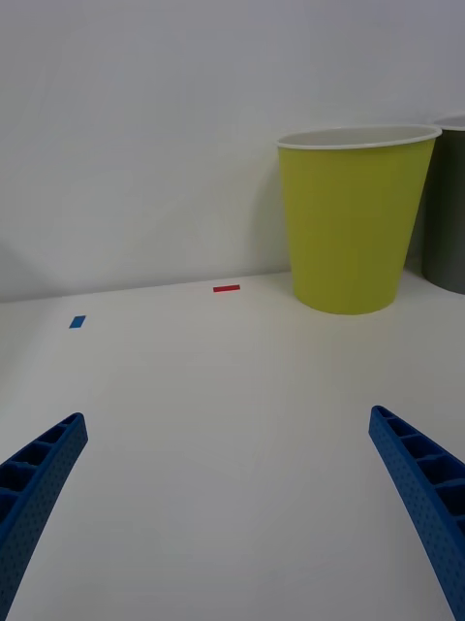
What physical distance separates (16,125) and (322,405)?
0.573 m

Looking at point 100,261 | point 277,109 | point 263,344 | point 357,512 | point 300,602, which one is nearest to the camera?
point 300,602

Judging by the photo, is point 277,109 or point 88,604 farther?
point 277,109

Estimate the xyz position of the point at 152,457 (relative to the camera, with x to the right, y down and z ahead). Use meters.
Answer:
(-0.072, 0.132, 0.346)

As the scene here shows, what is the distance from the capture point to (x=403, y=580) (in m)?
0.243

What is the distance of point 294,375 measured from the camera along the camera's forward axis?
1.433ft

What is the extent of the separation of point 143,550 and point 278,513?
10.2 centimetres

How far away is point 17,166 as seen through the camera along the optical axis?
580mm

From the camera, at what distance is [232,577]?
0.250 m

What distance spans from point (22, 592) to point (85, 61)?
59.8 cm

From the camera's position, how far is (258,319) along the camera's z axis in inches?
21.85

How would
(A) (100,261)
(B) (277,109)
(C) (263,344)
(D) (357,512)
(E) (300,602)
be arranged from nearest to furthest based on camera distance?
(E) (300,602) → (D) (357,512) → (C) (263,344) → (B) (277,109) → (A) (100,261)

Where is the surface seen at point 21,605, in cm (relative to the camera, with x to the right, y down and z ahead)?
(-13.6, 19.0, 24.5)

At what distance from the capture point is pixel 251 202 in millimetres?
629

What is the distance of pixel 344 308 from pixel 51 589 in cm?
44.5

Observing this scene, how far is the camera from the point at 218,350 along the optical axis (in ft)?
1.628

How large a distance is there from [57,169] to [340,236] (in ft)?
1.439

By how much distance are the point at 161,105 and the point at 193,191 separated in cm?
13.1

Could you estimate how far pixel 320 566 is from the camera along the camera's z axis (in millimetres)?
253

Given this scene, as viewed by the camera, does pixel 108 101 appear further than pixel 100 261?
No

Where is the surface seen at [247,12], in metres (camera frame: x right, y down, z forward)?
(0.022, -0.401, 0.503)

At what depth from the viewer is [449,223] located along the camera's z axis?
1.753ft

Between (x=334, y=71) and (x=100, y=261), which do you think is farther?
(x=100, y=261)
